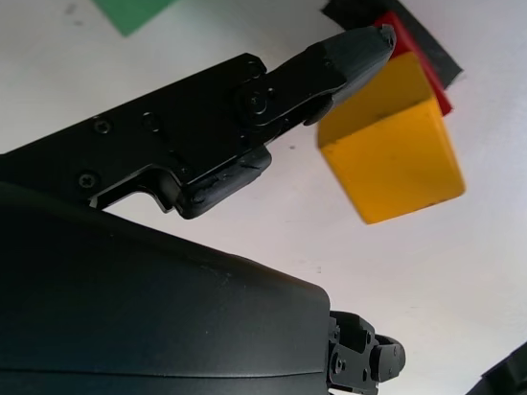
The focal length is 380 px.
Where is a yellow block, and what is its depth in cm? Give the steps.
Position in the image: (395, 143)
Edges: (332, 170), (442, 119)
Size in the image = √((442 − 332)² + (170 − 119)²) = 121 px
Actual size ≈ 4.4 cm
Depth = focal length × actual size / size in the image = 380 × 4.4 / 121 = 13.8 cm
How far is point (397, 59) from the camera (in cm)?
15.9
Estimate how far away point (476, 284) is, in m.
0.348
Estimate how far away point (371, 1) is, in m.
0.195
